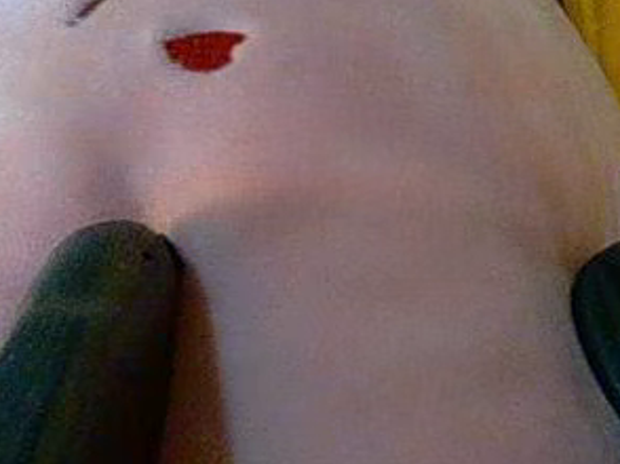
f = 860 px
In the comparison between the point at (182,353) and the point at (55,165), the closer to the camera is the point at (182,353).
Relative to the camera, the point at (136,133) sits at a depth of 4 inches.
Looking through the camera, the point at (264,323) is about 4 inches away.
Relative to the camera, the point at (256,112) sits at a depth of 4 inches.
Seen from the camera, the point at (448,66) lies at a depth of 4 inches.
